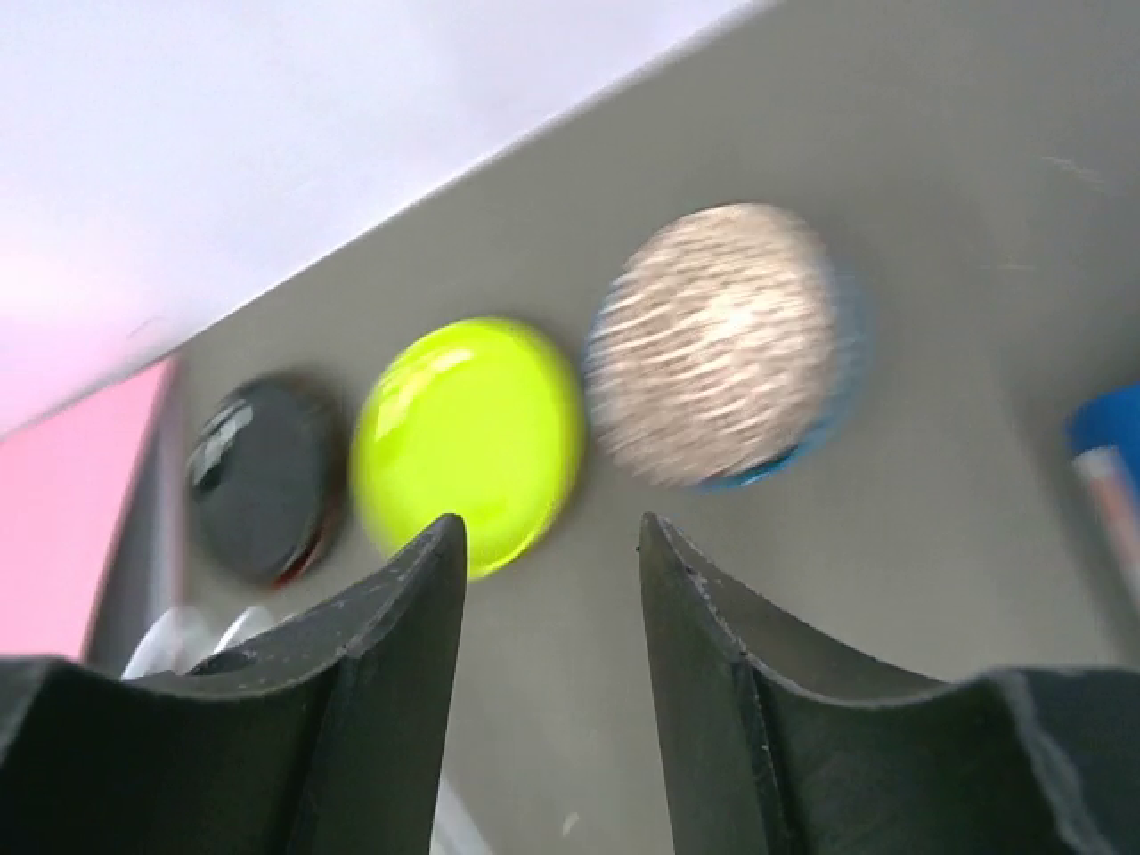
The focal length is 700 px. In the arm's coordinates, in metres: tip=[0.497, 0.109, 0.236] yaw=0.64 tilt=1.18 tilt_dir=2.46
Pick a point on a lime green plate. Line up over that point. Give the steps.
Lime green plate: pixel (472, 423)
Where the gripper would land: (794, 571)
Gap right in the image: about -0.184 m
Gap up in the image: about 0.092 m
Image right, in the arm's axes = (cos(yaw), sin(yaw)) = (cos(0.64), sin(0.64)) = (0.802, 0.597)
Image up, in the arm's axes = (-sin(yaw), cos(yaw)) = (-0.597, 0.802)
Move = gap right * image right + gap up * image up = -0.184 * (0.802, 0.597) + 0.092 * (-0.597, 0.802) = (-0.202, -0.036) m
Target = tip + move = (0.497, 0.109) + (-0.202, -0.036) = (0.295, 0.073) m
Distance to move = sqrt((-0.202)^2 + (-0.036)^2) = 0.205 m
Lined up before moving (within 0.02 m)? 0.205 >= 0.02, so no
